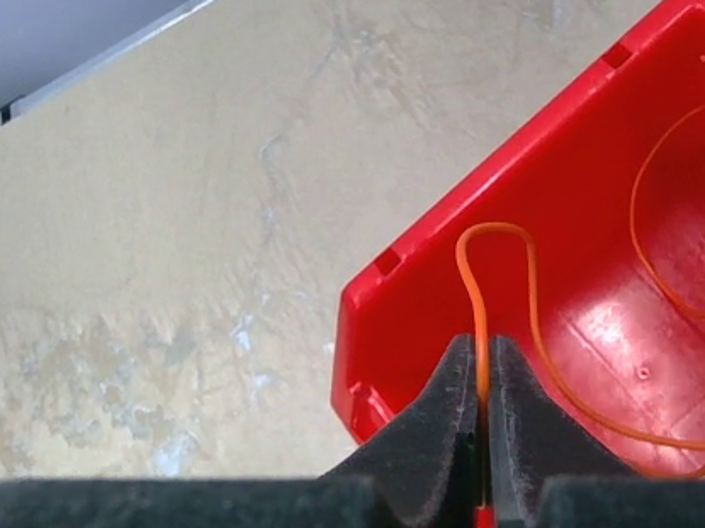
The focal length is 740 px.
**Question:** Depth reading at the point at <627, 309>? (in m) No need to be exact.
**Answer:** Seen from the camera, the point at <627, 309> lies at a depth of 0.25 metres.

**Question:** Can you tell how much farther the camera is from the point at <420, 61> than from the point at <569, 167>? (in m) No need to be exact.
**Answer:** Subtracting the depth of the point at <569, 167> from that of the point at <420, 61> gives 0.12 metres.

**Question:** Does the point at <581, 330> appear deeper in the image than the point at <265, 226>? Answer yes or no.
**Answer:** No.

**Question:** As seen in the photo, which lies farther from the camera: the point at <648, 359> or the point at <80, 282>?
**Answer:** Seen from the camera, of the point at <648, 359> and the point at <80, 282> the further one is the point at <80, 282>.

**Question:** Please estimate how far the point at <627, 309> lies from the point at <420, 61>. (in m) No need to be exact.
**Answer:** The actual distance between the point at <627, 309> and the point at <420, 61> is close to 0.15 metres.

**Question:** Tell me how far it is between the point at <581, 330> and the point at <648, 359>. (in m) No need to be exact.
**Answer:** In the real scene, the point at <581, 330> and the point at <648, 359> are separated by 0.03 metres, point to point.

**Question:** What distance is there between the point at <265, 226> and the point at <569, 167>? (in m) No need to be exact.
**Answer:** The segment joining the point at <265, 226> and the point at <569, 167> has a length of 0.17 metres.

